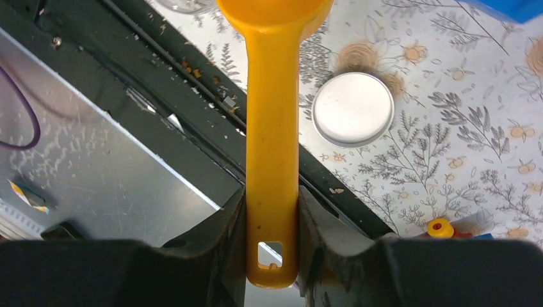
Let me know the depth of the yellow scoop at [276, 22]. Give it in millimetres. A rough figure will do. Answer in JSON.
Answer:
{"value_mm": 114}
Could you estimate how far the white lid at [353, 103] is from the camera (millimetres)? A rough figure will do. Answer in JSON.
Answer:
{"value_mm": 301}
will need to grip the white lid at [353, 103], how wide is it
Give it in millimetres. A rough figure will do. Answer in JSON.
Answer:
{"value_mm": 85}
